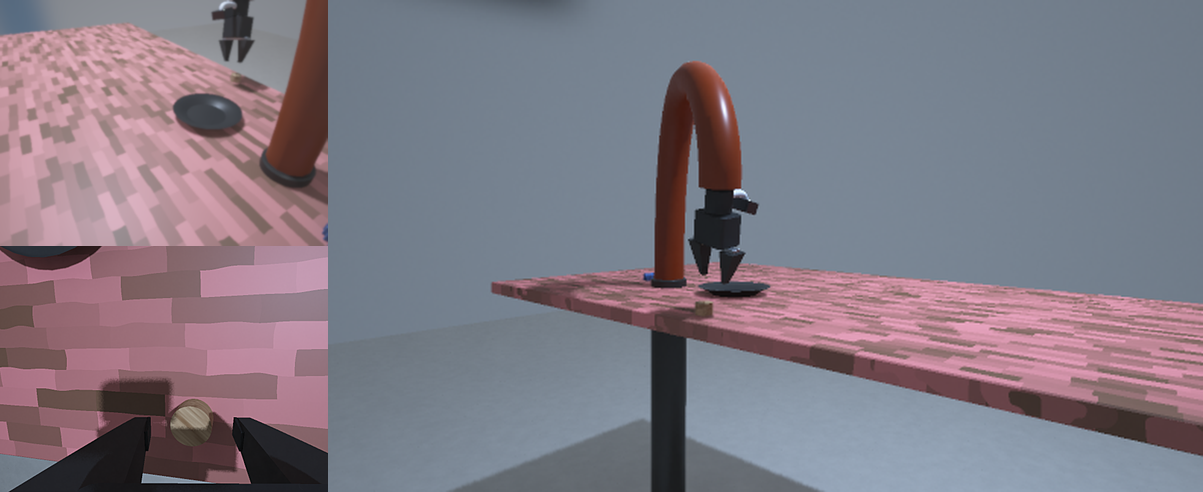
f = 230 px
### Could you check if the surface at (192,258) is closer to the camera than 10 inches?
yes

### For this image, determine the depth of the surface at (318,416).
Around 6.6 inches.

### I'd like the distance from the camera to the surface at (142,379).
Roughly 8.0 inches.

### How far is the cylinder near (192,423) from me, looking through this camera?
About 6.8 inches.

